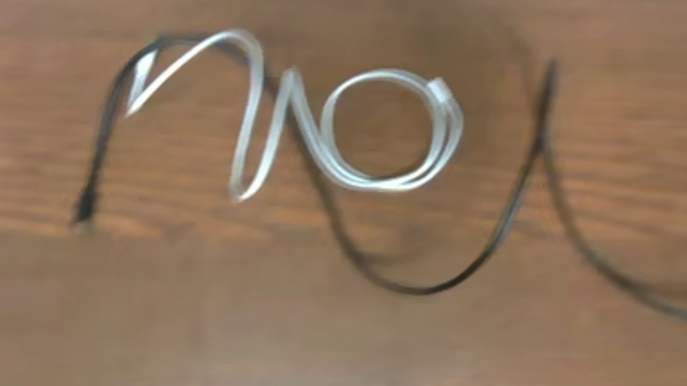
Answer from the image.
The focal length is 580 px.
Depth of the surface at (198, 146) from the viewer? Answer in millimeters. Roughly is fine. Digits only.
416
Depth of the surface at (300, 286) from the viewer? Answer in millimeters. Roughly is fine. Digits only.
392
Depth of the surface at (399, 245) from the viewer? Answer in millimeters. Roughly is fine. Digits only.
400
Depth of the surface at (104, 379) from the viewer? Answer in millimeters. Roughly is fine. Digits only.
377
Depth of the surface at (194, 368) from the viewer? Answer in millimeters. Roughly is fine. Digits only.
379
Depth of the surface at (140, 173) from the viewer? Answer in millimeters. Roughly is fine. Digits only.
411
What is the distance between the camera and the surface at (112, 358)? Answer in millimeters. Roughly is fine. Digits only.
380
